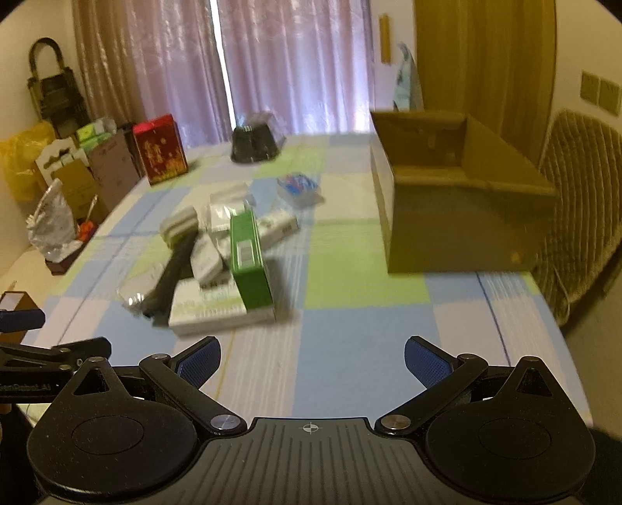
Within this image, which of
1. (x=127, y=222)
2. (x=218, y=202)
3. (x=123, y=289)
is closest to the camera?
(x=123, y=289)

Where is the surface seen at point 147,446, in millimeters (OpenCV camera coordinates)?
(-32, 35, 43)

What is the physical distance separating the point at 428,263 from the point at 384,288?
0.205 ft

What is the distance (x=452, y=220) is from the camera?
0.288 metres

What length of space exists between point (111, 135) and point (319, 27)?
3.932ft

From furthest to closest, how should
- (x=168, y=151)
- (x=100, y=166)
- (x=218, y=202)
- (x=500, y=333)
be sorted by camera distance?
1. (x=100, y=166)
2. (x=168, y=151)
3. (x=218, y=202)
4. (x=500, y=333)

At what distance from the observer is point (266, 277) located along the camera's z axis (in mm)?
277

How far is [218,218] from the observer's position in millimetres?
436

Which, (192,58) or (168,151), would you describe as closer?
(168,151)

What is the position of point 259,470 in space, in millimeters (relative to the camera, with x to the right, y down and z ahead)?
(-9, 37, 43)

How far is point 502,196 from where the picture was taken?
25.6 cm

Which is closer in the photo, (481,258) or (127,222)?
(481,258)

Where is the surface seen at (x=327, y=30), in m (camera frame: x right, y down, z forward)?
(0.092, -1.237, 1.135)

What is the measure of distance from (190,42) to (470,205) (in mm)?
1703

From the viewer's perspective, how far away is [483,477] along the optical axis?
0.035 m

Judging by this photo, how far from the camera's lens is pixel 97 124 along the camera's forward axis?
3.633 feet

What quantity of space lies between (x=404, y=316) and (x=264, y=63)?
1.580 meters

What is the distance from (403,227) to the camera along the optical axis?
30.5 cm

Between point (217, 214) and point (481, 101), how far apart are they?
2.637ft

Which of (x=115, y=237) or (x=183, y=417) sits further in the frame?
(x=115, y=237)

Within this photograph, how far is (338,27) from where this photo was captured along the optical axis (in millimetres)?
1112

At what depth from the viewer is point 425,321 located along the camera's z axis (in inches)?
11.68

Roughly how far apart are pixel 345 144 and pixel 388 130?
0.623 feet
